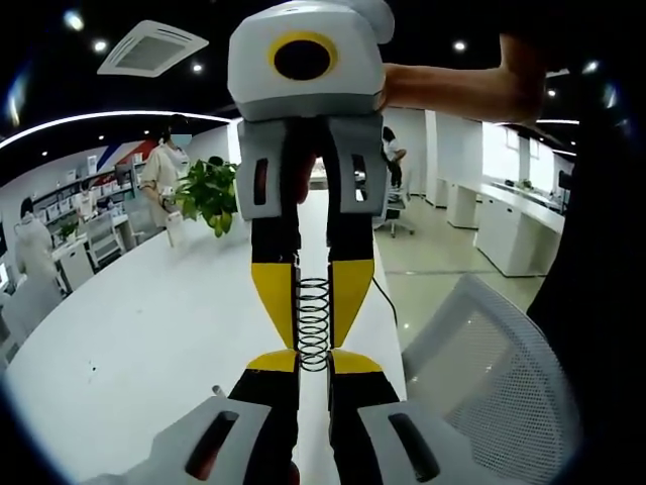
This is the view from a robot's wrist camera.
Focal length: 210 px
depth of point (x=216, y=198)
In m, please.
About 0.639 metres
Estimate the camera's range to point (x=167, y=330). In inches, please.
About 13.9 inches
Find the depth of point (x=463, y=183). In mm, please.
About 2948 millimetres
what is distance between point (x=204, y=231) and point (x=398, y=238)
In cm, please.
About 247.7 centimetres
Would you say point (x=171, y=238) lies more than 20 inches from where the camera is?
Yes
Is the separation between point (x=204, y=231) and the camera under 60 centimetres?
No
